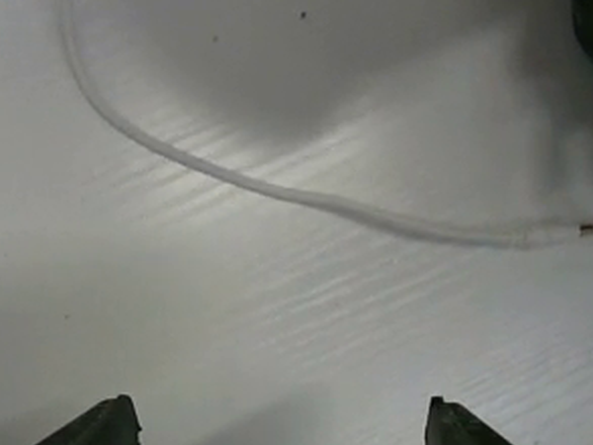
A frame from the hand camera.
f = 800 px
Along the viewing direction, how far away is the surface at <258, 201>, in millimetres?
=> 211 mm
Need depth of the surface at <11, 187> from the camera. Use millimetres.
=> 198 mm
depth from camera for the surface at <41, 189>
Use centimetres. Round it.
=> 20 cm
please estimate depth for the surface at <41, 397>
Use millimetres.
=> 198 mm
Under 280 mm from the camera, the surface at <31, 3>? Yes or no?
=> Yes
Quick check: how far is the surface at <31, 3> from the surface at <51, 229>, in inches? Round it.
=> 2 in
